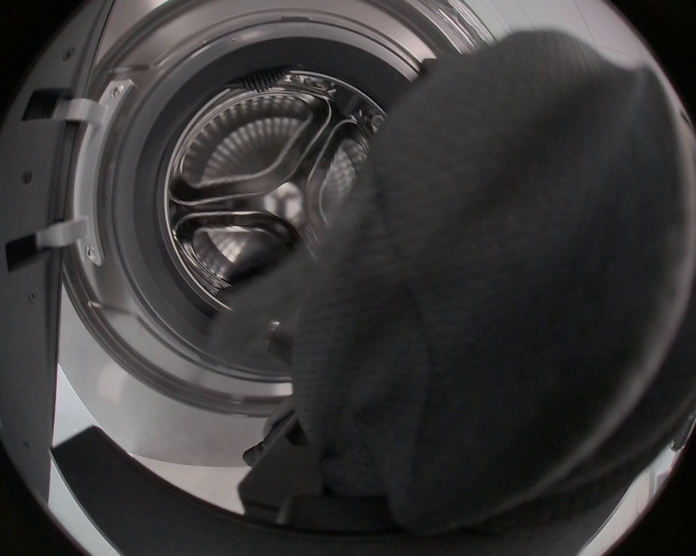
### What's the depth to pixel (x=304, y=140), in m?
0.332 m

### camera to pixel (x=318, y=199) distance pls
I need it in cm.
39.0 cm

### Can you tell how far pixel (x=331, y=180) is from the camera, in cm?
39.7 cm

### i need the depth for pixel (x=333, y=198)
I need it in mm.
419 mm

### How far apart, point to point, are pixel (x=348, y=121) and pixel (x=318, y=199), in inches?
8.0 in

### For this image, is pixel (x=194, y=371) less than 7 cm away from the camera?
no

